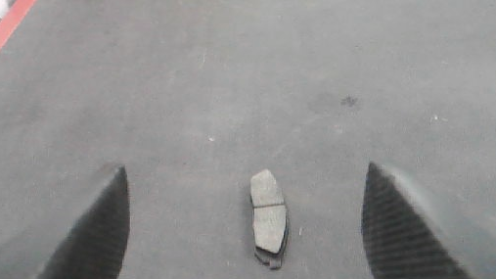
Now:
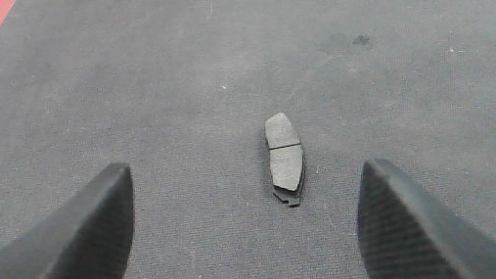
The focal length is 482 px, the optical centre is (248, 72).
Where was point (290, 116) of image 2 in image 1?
[275, 173]
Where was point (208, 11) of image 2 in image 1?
[201, 61]
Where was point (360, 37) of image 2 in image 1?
[348, 98]
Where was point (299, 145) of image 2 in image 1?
[283, 205]
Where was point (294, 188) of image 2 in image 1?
[276, 250]
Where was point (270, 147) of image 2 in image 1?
[254, 205]
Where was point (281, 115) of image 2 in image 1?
[267, 172]
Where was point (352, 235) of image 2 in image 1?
out of view
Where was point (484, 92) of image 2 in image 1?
[466, 162]
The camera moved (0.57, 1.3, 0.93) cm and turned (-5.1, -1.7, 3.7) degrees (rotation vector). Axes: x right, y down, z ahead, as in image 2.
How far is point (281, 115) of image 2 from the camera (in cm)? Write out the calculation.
Match in image 1: (267, 172)
Lens distortion: small
Without the rotation = (267, 172) rotated by (5.1, 1.7, -3.7) degrees = (286, 126)
Parallax in y = 126 - 115 = 11 px
Pixels from centre = 126 - 72 = 54 px
Depth = (focal length * move down - pixels from centre * move ahead) / parallax = (482 * 1.3 - 54 * 0.93) / 11 = (626.6 - 50.22) / 11 = 576.38 / 11 = 52.4 cm
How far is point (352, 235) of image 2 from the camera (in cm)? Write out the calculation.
Match in image 1: out of view, so can't triangulate
Estimated depth ~ 41.9 cm
